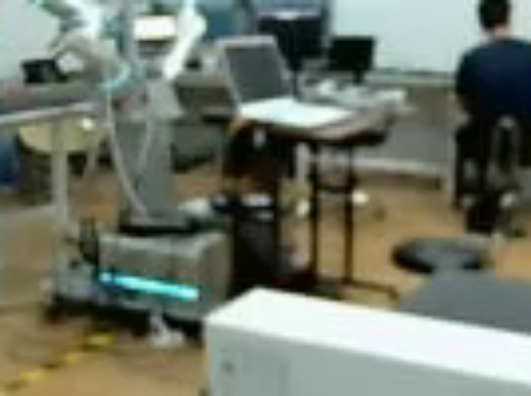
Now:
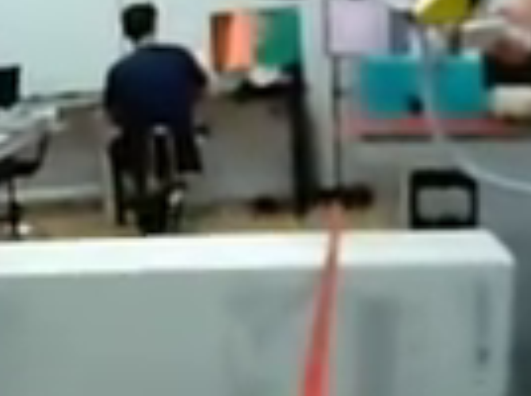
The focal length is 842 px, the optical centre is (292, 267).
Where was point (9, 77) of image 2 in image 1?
[364, 46]
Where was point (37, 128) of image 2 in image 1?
[384, 108]
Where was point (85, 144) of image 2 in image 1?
[433, 124]
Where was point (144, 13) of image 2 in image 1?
[500, 6]
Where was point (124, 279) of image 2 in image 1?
[388, 364]
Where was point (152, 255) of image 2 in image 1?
[418, 343]
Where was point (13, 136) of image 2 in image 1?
[359, 113]
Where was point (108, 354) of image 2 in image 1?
out of view
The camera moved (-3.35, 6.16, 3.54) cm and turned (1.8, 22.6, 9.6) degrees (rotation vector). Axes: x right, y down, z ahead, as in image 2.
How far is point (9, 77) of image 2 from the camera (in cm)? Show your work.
In image 1: (364, 46)
Lens distortion: too large to triangulate
Estimated depth: about 537.2 cm
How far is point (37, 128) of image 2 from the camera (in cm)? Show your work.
In image 1: (384, 108)
Lens distortion: too large to triangulate
Estimated depth: about 269.8 cm
